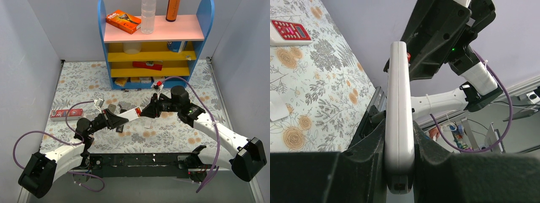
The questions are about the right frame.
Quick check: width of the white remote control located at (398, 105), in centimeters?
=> 1.6 cm
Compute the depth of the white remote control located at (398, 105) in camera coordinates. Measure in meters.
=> 0.106 m
